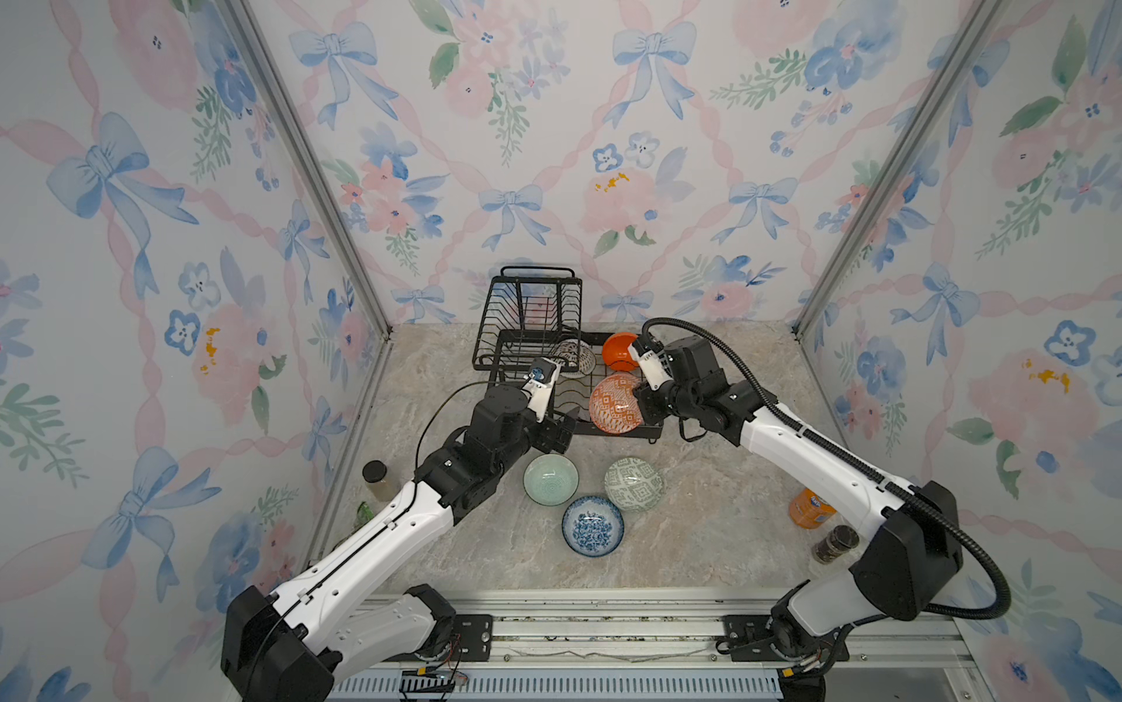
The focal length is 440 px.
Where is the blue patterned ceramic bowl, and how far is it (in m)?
(593, 526), 0.871 m
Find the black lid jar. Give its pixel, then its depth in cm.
(375, 472), 84.6 cm
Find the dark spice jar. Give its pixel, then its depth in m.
(832, 547), 0.786 m
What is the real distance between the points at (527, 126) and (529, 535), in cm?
81.2
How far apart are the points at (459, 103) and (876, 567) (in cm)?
95.8
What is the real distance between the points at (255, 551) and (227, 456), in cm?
19.6
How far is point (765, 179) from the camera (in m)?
0.947
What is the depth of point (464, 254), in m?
1.079
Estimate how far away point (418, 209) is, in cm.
99.5
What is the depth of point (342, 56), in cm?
76.8
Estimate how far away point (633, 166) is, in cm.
92.5
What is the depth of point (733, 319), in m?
1.256
